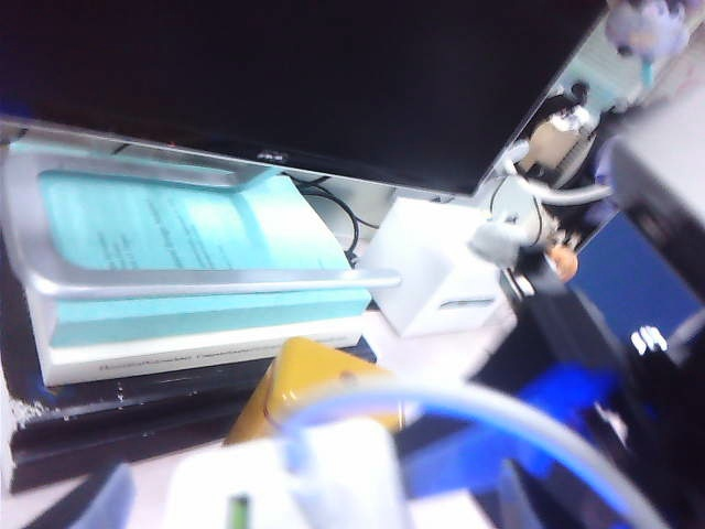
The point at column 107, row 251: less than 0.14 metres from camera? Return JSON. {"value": false}
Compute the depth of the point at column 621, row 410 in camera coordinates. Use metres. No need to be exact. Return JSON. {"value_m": 0.13}
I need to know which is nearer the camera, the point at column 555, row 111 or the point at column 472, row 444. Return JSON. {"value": "point at column 472, row 444"}
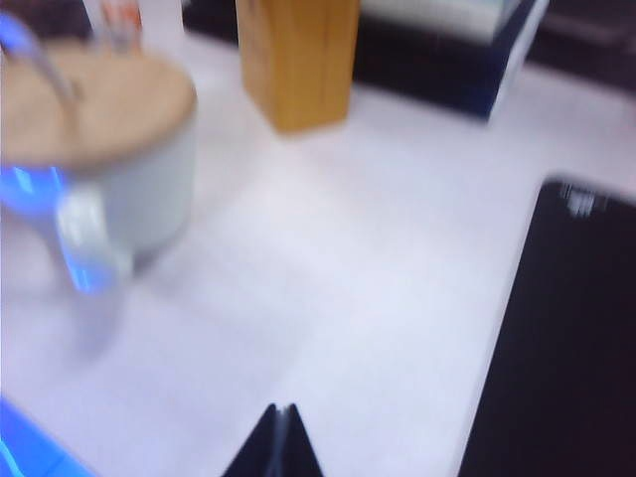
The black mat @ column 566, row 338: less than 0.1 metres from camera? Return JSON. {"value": false}
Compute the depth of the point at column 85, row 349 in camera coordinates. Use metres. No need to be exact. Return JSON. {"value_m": 0.21}
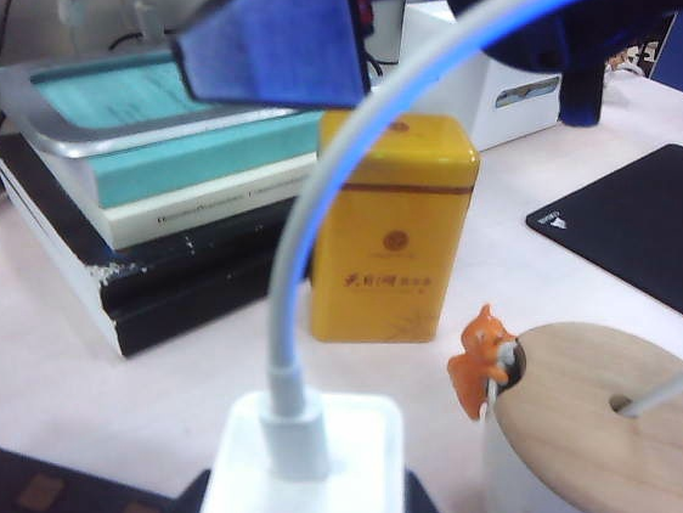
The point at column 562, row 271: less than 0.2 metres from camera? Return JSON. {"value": false}
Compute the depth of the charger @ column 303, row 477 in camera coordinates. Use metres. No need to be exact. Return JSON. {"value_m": 0.09}
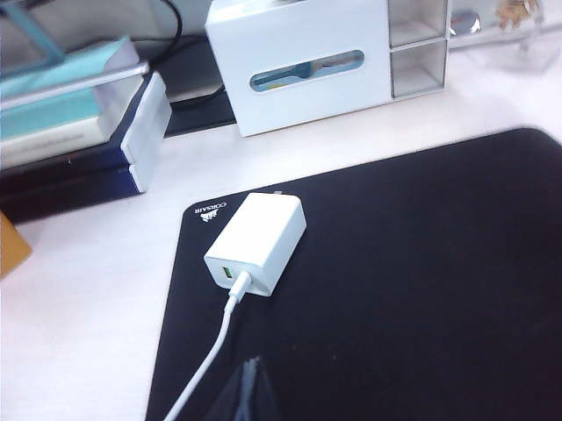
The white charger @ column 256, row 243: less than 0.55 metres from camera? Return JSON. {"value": true}
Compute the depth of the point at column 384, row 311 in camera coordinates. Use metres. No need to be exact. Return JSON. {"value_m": 0.24}
